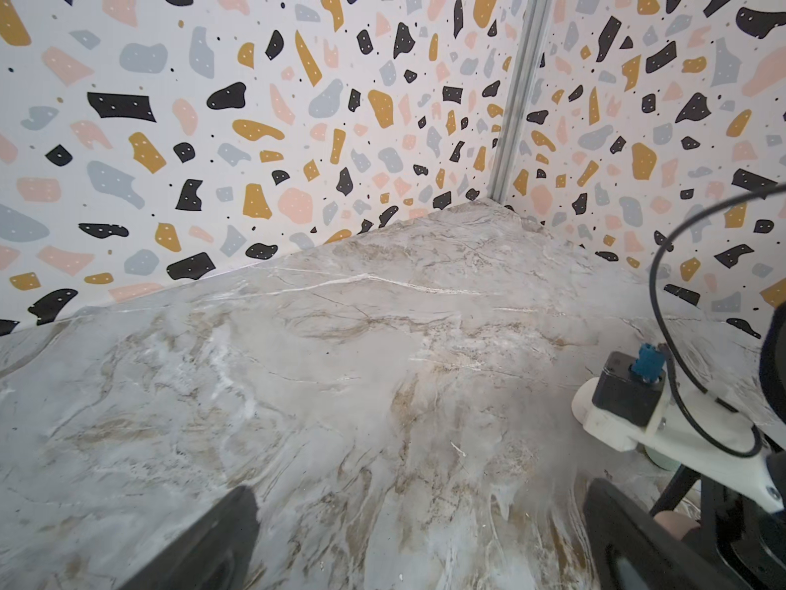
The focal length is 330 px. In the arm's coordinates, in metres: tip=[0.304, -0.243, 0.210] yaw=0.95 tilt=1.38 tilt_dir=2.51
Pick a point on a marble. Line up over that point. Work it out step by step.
Marble: at (363, 376)
Spot straight below the gripper: below the image
Offset right in the image ≈ -0.043 m
Offset up in the image ≈ 0.218 m
Image right, in the arm's axes = (cos(yaw), sin(yaw)) = (cos(0.95), sin(0.95)) = (0.582, 0.813)
Image up, in the arm's axes = (-sin(yaw), cos(yaw)) = (-0.813, 0.582)
Move = offset right × image right + offset up × image up = -0.043 × (0.582, 0.813) + 0.218 × (-0.813, 0.582) = (-0.202, 0.092) m
Goal = tip + move = (0.304, -0.243) + (-0.202, 0.092) = (0.102, -0.151) m
Distance to move = √((-0.202)² + 0.092²) = 0.222 m
Lined up before the move (within 0.02 m)? 0.222 ≥ 0.02, so no
